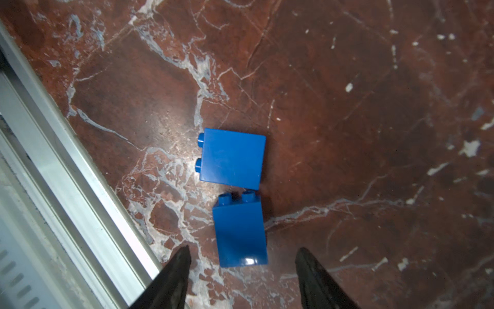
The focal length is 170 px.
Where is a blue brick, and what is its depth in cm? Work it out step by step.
Location: (229, 164)
Edges: (202, 154), (262, 163)
Size in the image = √((262 − 202)² + (163 − 154)²) = 61 px
True size ≈ 3.8 cm
Depth = focal length × true size / size in the image = 170 × 3.8 / 61 = 10.6 cm
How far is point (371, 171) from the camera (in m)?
0.12
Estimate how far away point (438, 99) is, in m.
0.11
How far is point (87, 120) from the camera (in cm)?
13.2
